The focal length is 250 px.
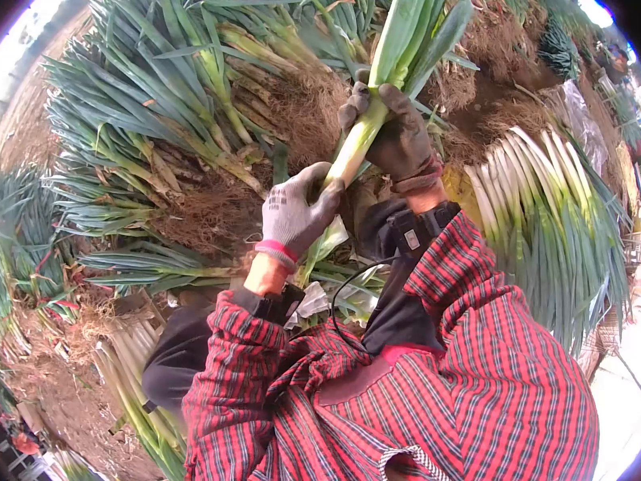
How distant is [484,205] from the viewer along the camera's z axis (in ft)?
2.439

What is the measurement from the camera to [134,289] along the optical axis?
2.546 feet

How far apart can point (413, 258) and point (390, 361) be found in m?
0.137

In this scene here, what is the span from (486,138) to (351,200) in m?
0.604

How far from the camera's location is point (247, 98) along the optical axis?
595mm

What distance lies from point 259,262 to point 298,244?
0.053 metres

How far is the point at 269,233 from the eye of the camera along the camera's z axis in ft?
0.968

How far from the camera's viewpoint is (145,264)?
0.729m

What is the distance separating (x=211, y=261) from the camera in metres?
0.744

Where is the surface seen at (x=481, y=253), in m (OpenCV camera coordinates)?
(0.209, 0.014, 0.271)

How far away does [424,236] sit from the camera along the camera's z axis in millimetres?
303

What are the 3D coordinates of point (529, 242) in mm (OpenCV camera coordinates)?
(763, -7, 659)

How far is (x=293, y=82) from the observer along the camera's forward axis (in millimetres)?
533

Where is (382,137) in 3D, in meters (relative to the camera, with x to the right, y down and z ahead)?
(0.080, -0.135, 0.296)

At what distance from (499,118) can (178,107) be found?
3.512ft

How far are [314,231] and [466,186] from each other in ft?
2.569

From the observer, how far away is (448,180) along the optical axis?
803mm
